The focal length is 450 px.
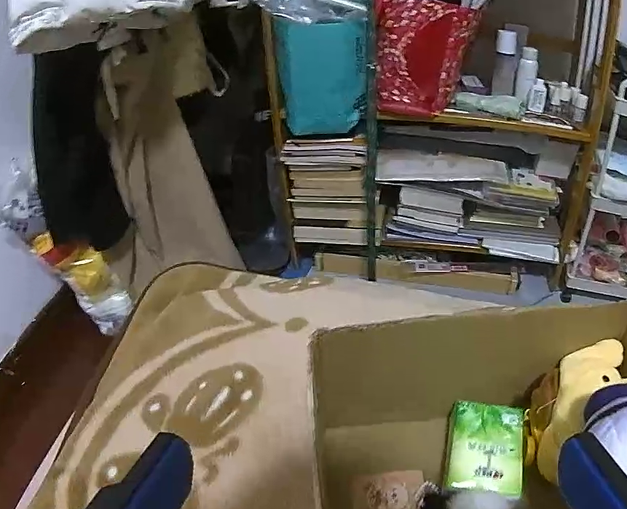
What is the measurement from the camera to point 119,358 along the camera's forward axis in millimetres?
456

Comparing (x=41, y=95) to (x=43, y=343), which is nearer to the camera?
(x=41, y=95)

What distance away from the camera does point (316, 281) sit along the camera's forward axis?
51.3cm

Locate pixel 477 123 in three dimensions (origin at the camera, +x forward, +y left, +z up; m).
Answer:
(0.853, -0.326, 0.276)

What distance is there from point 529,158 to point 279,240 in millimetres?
687

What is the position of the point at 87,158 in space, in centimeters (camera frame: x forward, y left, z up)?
(81.1, 45.8, 20.2)

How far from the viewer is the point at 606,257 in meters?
0.983

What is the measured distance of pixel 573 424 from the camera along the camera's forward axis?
25.5 centimetres

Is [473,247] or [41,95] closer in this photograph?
[41,95]

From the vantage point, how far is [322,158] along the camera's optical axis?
953 mm

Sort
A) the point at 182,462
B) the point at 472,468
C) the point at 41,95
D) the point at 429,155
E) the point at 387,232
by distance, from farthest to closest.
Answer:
1. the point at 387,232
2. the point at 429,155
3. the point at 41,95
4. the point at 472,468
5. the point at 182,462

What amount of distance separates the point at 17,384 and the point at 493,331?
45.87 inches

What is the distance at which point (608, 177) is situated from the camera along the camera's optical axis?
802 millimetres

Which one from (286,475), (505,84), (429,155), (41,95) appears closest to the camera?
(286,475)

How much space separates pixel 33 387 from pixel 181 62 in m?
0.884

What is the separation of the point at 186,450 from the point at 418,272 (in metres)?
1.024

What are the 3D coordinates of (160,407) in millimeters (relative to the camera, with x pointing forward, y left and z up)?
(382, 145, -136)

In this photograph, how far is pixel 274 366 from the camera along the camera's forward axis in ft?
1.308

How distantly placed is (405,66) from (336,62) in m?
0.140

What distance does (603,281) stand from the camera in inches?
37.20

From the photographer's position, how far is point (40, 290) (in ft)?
3.440

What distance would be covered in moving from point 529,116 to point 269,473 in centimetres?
86.2

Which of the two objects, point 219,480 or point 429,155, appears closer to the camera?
point 219,480
